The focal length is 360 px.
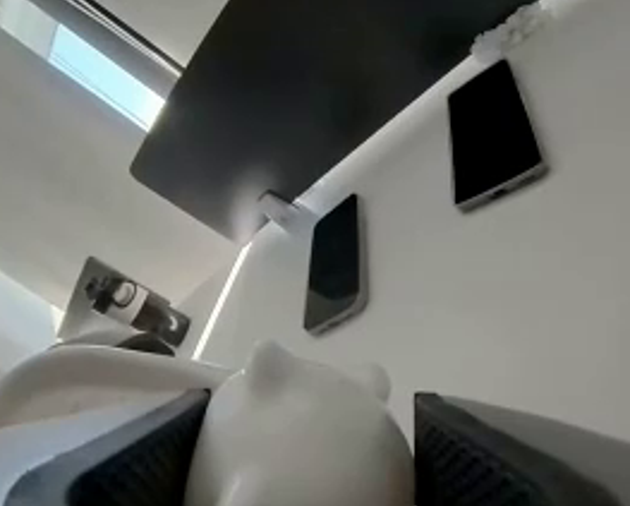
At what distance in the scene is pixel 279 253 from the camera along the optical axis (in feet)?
1.732

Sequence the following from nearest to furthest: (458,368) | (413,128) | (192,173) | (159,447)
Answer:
(159,447) < (458,368) < (413,128) < (192,173)

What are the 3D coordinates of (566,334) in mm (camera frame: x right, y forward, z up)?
(129, 165, -45)

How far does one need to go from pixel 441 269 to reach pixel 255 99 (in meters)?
0.308

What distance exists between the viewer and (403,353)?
0.820 ft

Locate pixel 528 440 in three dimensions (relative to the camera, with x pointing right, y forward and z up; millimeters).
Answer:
(48, 72, -44)

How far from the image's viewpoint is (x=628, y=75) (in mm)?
186

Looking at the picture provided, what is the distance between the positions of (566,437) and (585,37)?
32.6 centimetres

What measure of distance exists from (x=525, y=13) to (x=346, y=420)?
1.316ft

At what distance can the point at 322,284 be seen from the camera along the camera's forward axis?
0.366 meters

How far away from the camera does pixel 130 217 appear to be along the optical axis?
0.915 meters

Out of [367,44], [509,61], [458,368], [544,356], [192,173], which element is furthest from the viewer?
[192,173]

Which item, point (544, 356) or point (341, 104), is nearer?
point (544, 356)

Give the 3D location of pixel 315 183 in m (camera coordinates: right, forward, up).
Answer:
(0.000, 0.531, 0.103)

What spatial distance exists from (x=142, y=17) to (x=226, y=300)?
57.0cm

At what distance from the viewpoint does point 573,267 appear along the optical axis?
178 mm

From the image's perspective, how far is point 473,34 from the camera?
1.062ft

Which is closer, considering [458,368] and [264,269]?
[458,368]

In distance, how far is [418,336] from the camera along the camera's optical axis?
247mm

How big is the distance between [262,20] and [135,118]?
0.487 meters

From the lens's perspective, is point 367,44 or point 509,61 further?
point 367,44

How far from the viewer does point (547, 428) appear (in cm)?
7.6

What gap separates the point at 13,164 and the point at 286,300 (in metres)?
0.964
